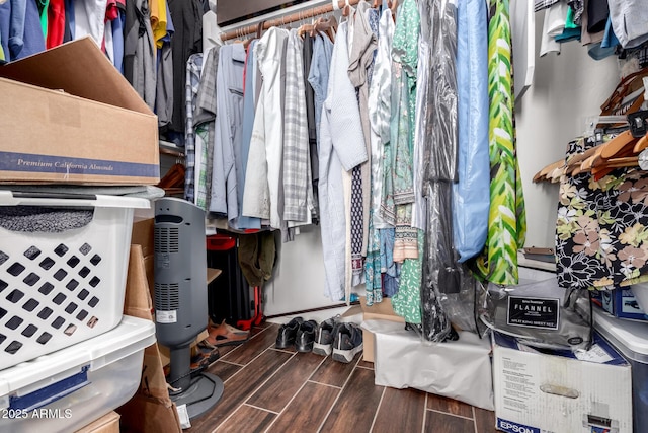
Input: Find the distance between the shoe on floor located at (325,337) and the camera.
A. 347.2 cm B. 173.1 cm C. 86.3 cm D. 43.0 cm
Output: B. 173.1 cm
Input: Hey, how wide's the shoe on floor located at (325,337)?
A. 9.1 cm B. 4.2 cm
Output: A. 9.1 cm
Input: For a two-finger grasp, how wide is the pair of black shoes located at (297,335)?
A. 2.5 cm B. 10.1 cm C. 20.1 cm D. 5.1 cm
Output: C. 20.1 cm
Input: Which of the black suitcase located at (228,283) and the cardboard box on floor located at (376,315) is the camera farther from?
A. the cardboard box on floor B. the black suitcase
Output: B. the black suitcase
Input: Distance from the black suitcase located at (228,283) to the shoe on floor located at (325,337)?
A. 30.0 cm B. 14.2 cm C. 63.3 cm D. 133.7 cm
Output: C. 63.3 cm
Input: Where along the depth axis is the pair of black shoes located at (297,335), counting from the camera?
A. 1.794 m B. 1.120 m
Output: A. 1.794 m
